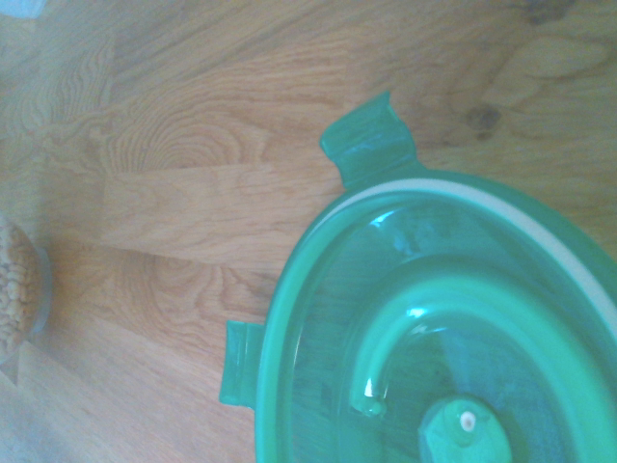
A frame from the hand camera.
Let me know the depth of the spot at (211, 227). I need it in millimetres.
295
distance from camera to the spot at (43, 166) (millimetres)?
526
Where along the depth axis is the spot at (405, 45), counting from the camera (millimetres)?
200
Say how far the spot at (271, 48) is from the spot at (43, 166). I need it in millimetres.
343
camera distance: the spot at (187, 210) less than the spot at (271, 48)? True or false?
False
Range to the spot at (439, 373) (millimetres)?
180
